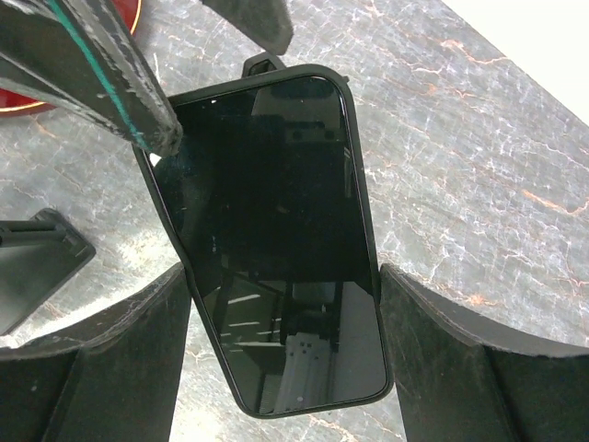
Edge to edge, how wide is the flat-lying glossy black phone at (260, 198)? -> approximately 7.1 cm
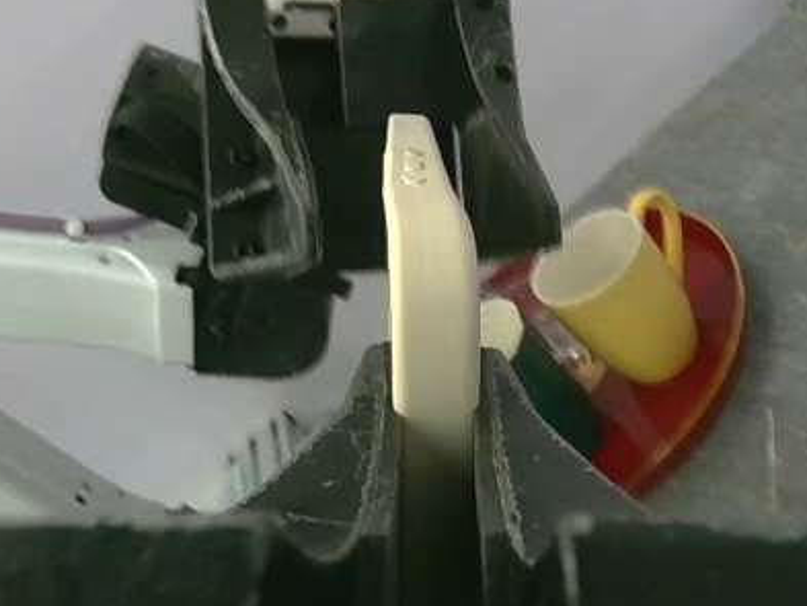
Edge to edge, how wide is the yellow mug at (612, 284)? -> approximately 11.3 cm
